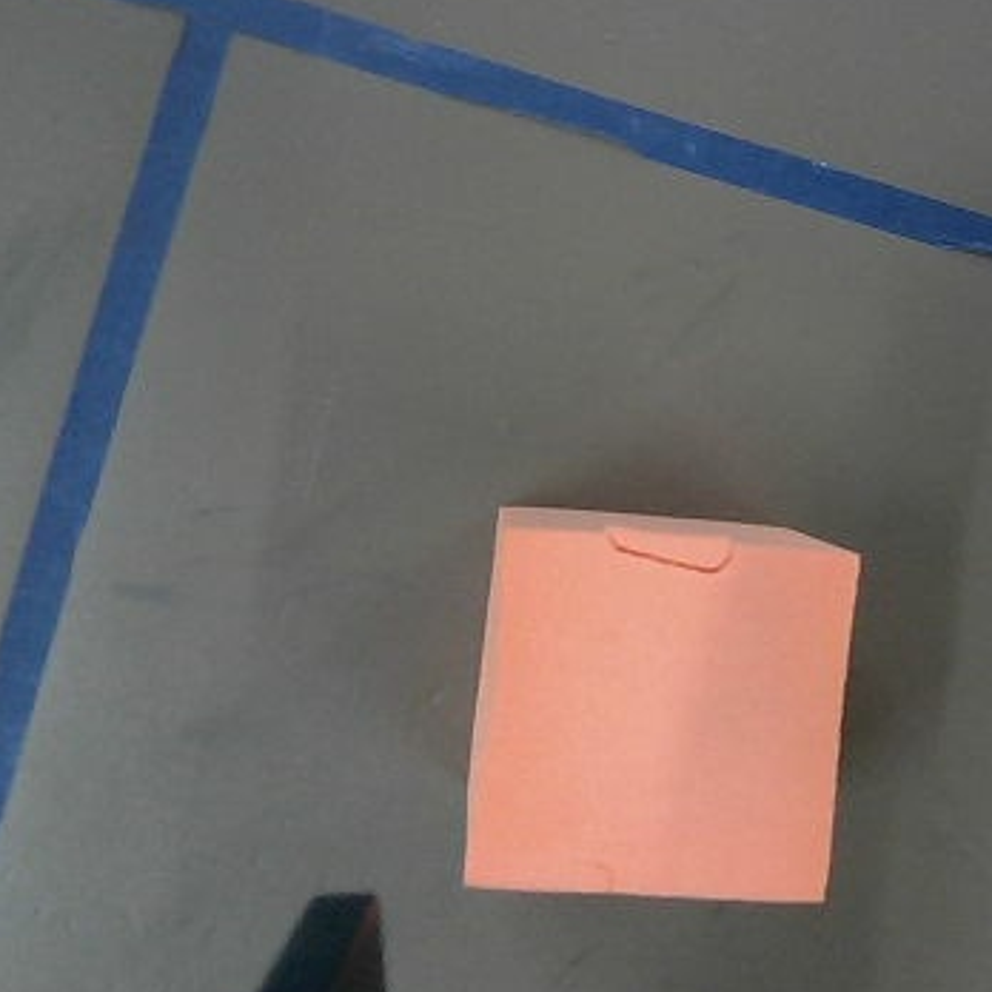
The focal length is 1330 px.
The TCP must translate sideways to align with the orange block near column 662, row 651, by 1.5 centimeters to the left.
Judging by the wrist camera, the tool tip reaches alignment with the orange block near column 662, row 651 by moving up.
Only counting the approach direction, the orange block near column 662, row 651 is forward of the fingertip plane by 6.5 centimeters.
